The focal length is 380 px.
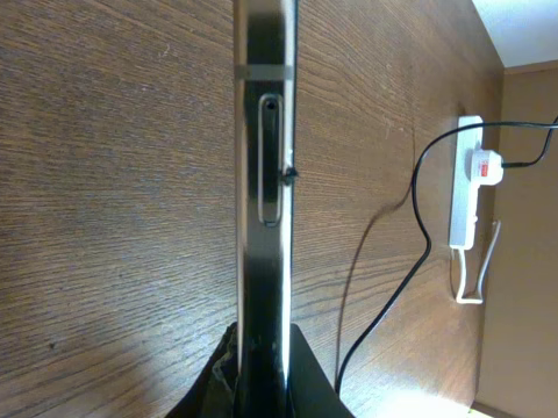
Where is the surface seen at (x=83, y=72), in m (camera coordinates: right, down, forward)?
(-0.075, -0.052, 0.142)

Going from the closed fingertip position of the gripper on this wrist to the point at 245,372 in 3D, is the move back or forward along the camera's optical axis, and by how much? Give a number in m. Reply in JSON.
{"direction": "back", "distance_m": 0.029}

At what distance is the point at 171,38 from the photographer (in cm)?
17.3

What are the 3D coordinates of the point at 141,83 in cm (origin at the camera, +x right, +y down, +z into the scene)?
(-6.0, -5.5, 16.2)

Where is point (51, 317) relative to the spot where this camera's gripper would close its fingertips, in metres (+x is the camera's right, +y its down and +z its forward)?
(-0.082, 0.007, 0.044)

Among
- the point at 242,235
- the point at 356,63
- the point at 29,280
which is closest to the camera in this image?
the point at 242,235

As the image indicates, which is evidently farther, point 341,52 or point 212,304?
point 341,52

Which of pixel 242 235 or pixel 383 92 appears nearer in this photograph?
pixel 242 235

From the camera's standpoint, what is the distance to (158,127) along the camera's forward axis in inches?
6.71

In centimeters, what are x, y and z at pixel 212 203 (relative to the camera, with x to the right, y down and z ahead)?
(-3.5, -0.3, 19.9)

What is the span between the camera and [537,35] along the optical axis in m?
0.708

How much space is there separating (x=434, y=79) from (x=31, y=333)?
0.493 m

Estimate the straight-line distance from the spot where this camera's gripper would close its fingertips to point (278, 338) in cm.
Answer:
3.2

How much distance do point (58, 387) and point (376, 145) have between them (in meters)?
0.304

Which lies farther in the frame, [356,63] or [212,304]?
[356,63]

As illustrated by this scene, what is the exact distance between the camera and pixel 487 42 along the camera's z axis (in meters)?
0.707

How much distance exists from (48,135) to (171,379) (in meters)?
0.126

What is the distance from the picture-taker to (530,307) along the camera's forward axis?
2.708ft

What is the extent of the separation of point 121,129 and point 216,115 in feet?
0.182

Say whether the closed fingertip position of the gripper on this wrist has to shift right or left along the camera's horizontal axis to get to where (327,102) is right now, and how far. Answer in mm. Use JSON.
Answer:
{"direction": "right", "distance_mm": 39}

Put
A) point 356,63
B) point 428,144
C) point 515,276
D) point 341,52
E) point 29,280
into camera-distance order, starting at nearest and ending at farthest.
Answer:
point 29,280, point 341,52, point 356,63, point 428,144, point 515,276

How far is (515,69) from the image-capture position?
33.70 inches

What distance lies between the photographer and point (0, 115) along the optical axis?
0.400 ft

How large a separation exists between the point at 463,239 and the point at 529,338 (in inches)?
16.97

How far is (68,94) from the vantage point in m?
0.138

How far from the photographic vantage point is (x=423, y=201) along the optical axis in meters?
0.478

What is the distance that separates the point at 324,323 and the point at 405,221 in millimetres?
185
